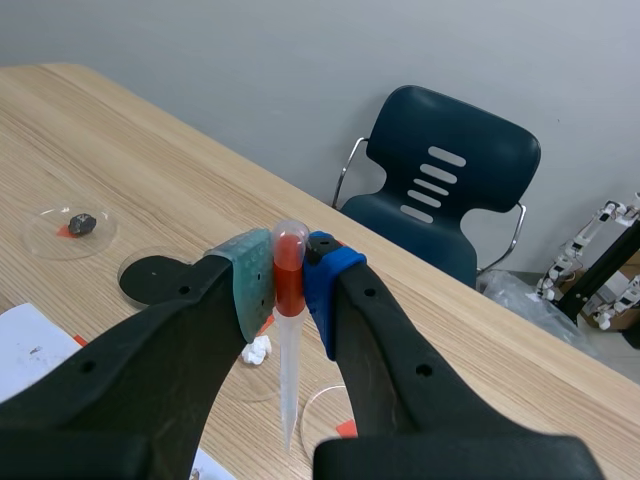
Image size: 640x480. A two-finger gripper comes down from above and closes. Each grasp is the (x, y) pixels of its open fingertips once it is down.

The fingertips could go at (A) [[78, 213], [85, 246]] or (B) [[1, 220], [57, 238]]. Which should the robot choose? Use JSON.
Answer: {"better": "A", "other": "misses"}

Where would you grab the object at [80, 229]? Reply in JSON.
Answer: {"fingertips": [[56, 219], [107, 237]]}

